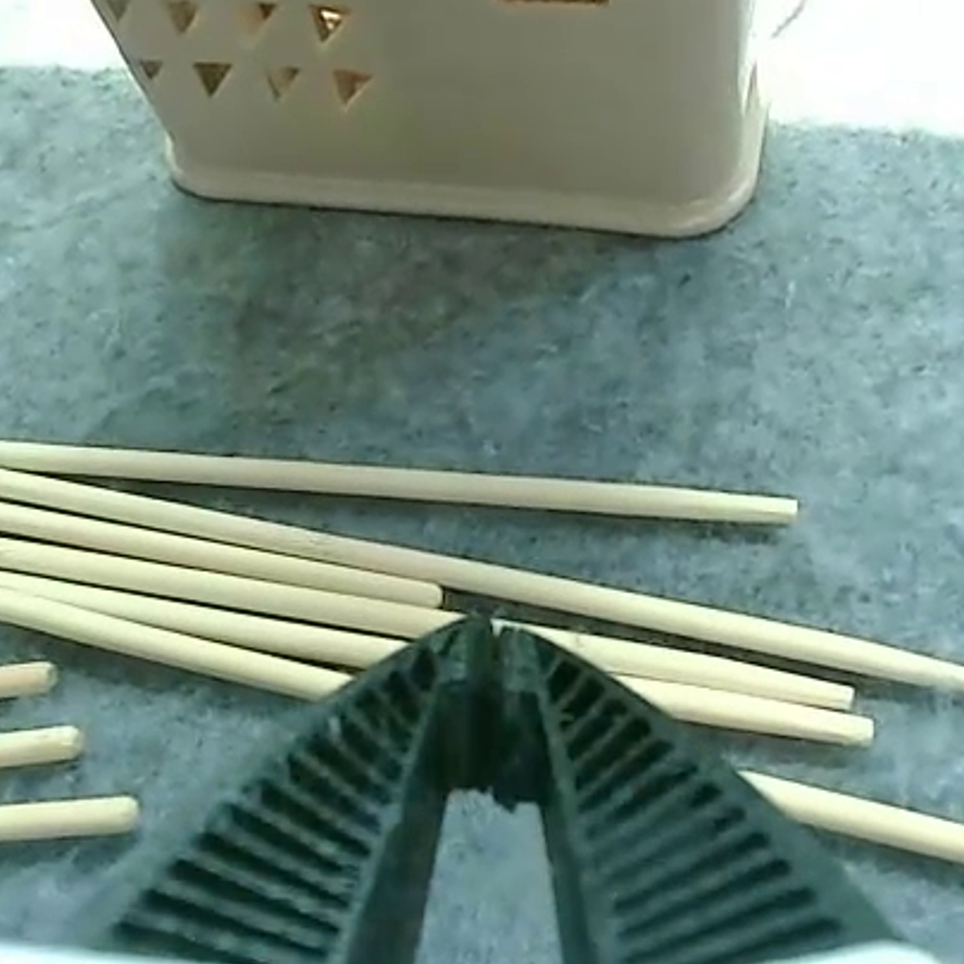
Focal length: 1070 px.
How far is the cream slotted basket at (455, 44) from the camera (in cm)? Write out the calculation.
Physical span ~ 13.2 cm
Edge pixels: (122, 53), (753, 53)
Span in the image = 753 - 122 = 631 px
Depth = focal length * physical span / span in the image = 1070 * 13.2 / 631 = 22.4 cm
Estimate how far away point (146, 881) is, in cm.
8.4
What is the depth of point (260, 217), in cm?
25.4
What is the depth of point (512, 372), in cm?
22.2
